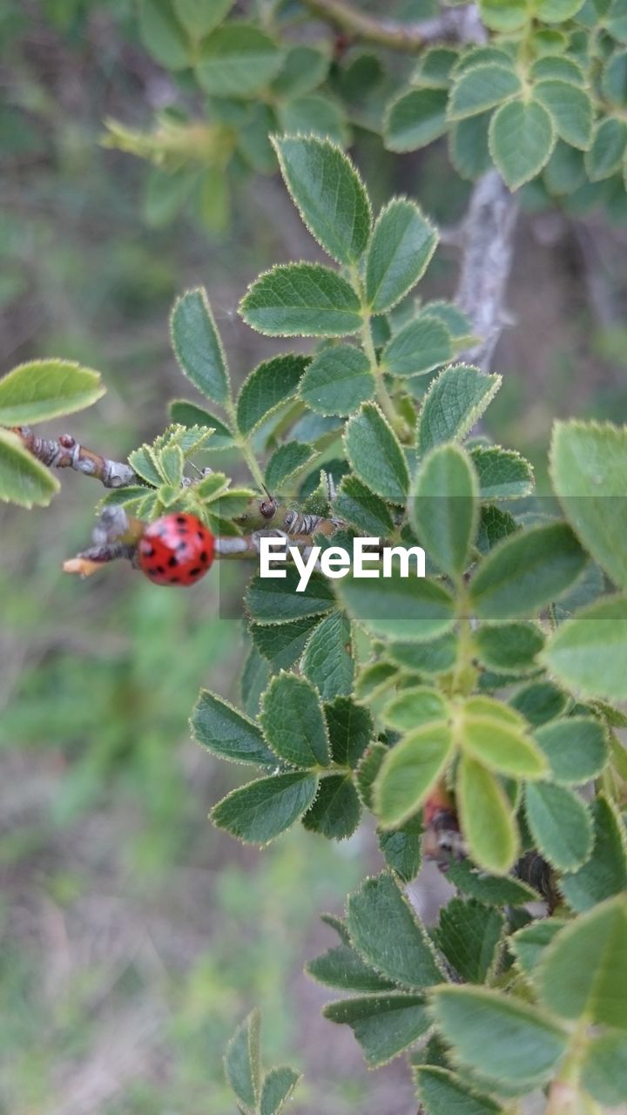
**If I'm looking through this camera, how far away is the green leaf near (499, 1036)? A rough figure will do. Use a full sentence.**
The distance from the camera to the green leaf near (499, 1036) is 0.10 m.

**The spot at (406, 351) nearer to the lens than the serrated leaf near (445, 508)?**
No

**depth of the spot at (544, 51) relative to the spot at (378, 923), how much more
A rough figure will do. Use a full sentence.**
Depth-wise, the spot at (544, 51) exceeds the spot at (378, 923) by 0.03 m.

**Depth estimate for the spot at (526, 637), please. A rough figure will do. Use a full sentence.**
The camera sees the spot at (526, 637) at a depth of 0.10 m.

**Distance between the green leaf near (499, 1036) and the serrated leaf near (445, 508) please
A rough figure will do. Use a full sentence.**
Between the green leaf near (499, 1036) and the serrated leaf near (445, 508), the distance is 0.04 m.

